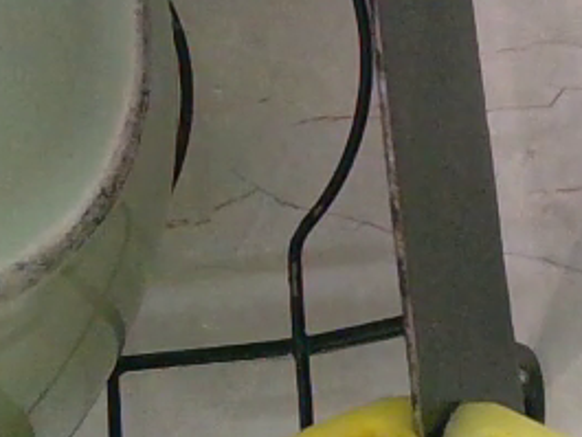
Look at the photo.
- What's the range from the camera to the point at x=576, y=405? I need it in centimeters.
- 14.3 cm
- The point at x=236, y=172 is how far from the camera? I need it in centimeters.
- 17.3 cm
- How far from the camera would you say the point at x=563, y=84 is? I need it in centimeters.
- 14.3 cm
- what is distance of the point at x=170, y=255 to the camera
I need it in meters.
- 0.179 m
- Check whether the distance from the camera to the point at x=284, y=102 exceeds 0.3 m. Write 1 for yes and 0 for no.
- 0
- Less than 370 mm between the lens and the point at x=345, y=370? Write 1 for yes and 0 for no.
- 1
